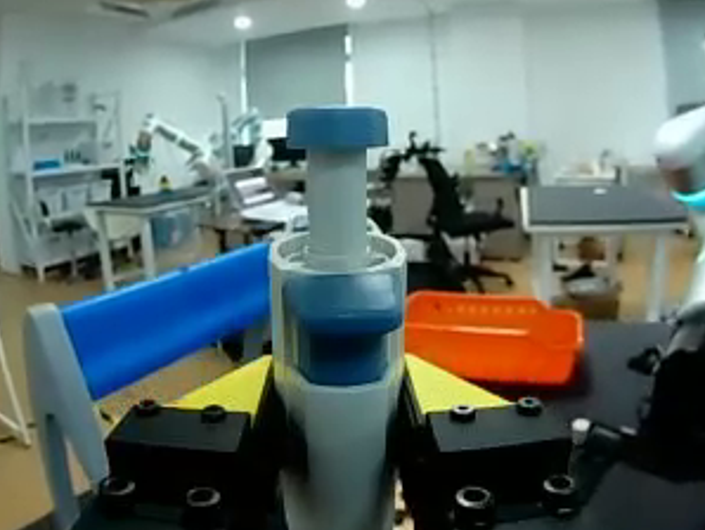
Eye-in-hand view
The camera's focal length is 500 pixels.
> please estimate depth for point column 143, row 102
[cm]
Estimated at 505.7 cm.
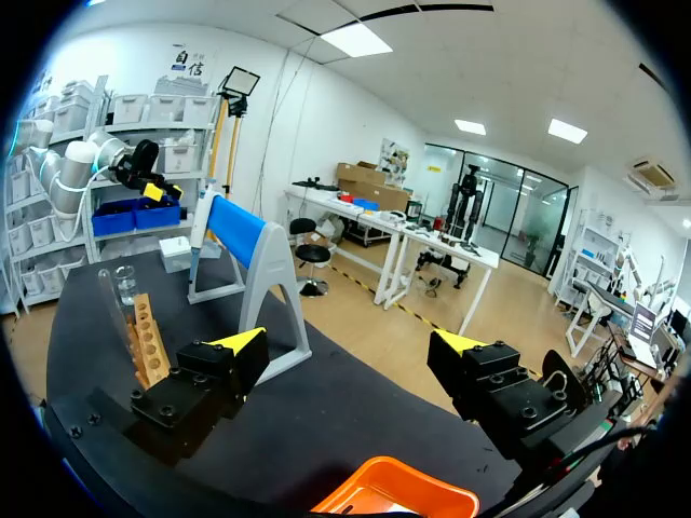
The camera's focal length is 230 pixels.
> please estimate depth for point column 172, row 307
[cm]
Estimated at 41.9 cm.
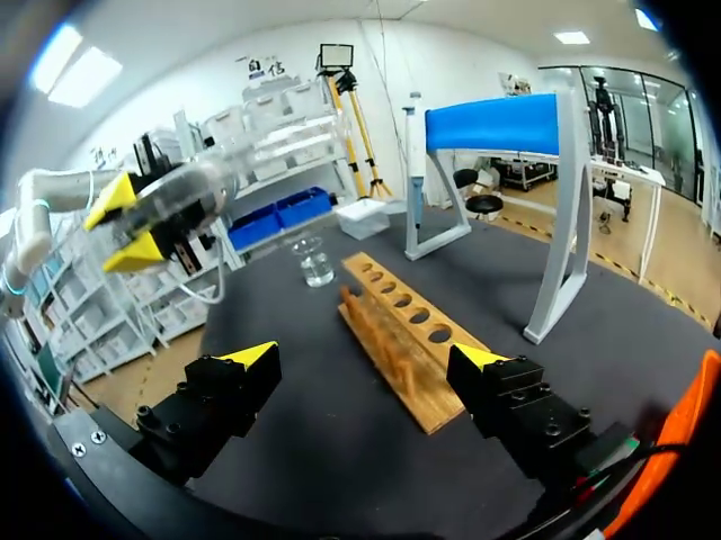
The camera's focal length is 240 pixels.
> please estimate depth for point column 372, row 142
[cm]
Estimated at 231.6 cm.
